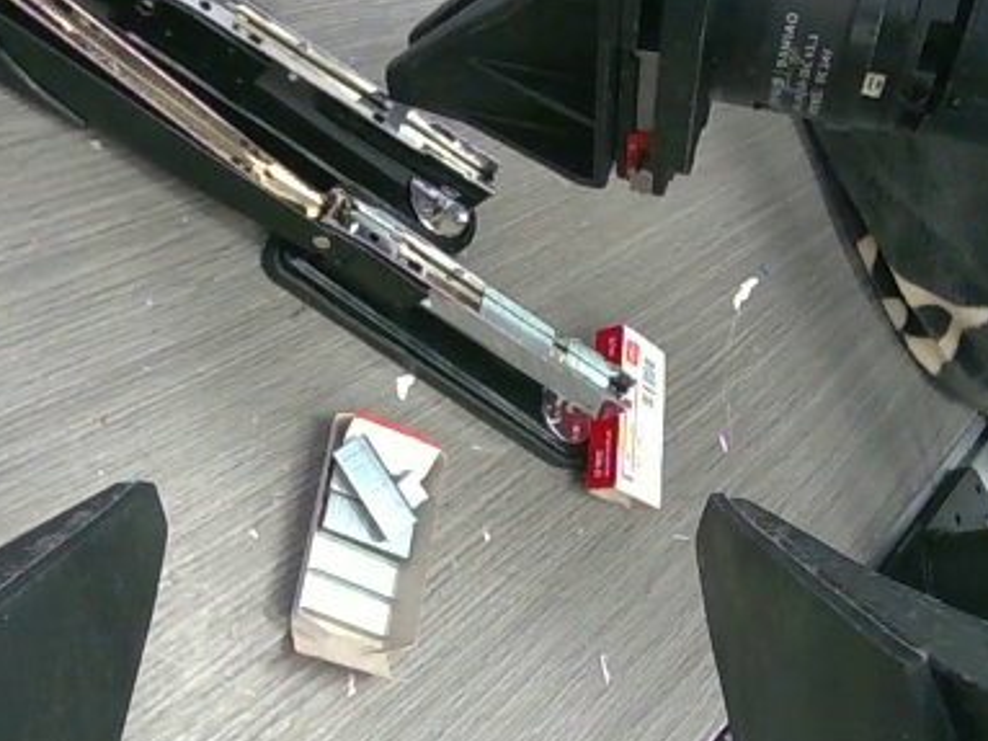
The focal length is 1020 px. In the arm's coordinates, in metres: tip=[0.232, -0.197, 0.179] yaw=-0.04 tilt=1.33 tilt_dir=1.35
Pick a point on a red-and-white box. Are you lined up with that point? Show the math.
Red-and-white box: pixel (628, 440)
Where the gripper would land if lowered vertically: (66, 637)
Offset right in the image ≈ 0.200 m
Offset up in the image ≈ 0.095 m
Image right, in the arm's axes = (cos(yaw), sin(yaw)) = (cos(-0.04), sin(-0.04)) = (0.999, -0.040)
Image up, in the arm's axes = (-sin(yaw), cos(yaw)) = (0.040, 0.999)
Move = offset right * image right + offset up * image up = 0.200 * (0.999, -0.040) + 0.095 * (0.040, 0.999) = (0.204, 0.087) m
Goal = tip + move = (0.232, -0.197) + (0.204, 0.087) = (0.436, -0.110) m
Distance to move = sqrt(0.204^2 + 0.087^2) = 0.222 m
Lined up (within 0.02 m)? 0.222 >= 0.02, so no
